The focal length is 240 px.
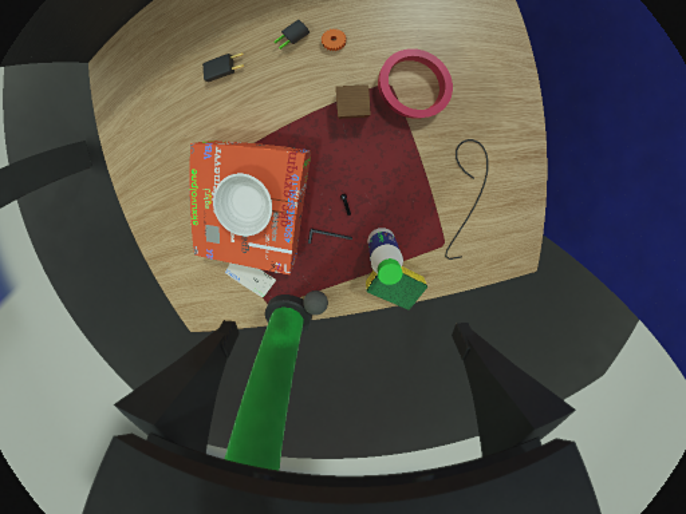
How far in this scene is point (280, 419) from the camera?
242mm

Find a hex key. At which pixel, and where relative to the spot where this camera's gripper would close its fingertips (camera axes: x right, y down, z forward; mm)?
(327, 233), offset (-25, -69, 268)

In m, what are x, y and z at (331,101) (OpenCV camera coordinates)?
(-0.015, -0.210, 0.283)

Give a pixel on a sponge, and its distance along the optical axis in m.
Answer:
(398,291), 0.387 m

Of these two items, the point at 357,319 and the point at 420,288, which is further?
the point at 357,319

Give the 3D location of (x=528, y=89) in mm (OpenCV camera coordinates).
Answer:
(295, -267, 243)

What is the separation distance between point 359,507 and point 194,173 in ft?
1.179

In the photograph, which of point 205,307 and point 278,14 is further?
point 205,307

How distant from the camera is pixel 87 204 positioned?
3.898 feet

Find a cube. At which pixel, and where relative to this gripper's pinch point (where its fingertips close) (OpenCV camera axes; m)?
(353, 102), offset (0.011, -0.216, 0.147)

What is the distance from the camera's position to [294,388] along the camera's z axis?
2.056m

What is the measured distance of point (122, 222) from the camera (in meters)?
1.274

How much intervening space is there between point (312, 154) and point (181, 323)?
204.5cm

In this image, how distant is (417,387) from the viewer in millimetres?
2012

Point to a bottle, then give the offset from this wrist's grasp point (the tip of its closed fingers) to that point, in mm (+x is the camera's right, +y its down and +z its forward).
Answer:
[385,256], offset (51, -34, 199)

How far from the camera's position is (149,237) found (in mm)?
388

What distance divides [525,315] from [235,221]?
2.144 meters

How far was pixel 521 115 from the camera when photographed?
26.7 cm

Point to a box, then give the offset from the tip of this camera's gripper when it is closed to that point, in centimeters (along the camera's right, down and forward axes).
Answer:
(280,186), offset (-7.8, -12.0, 18.5)

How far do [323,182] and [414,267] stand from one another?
20.4 centimetres

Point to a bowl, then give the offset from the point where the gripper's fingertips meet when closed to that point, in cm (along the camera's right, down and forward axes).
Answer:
(243, 204), offset (-13.1, -10.2, 19.2)

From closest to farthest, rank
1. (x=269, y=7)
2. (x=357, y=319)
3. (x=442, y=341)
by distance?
(x=269, y=7) → (x=357, y=319) → (x=442, y=341)

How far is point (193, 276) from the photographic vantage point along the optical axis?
0.427 meters
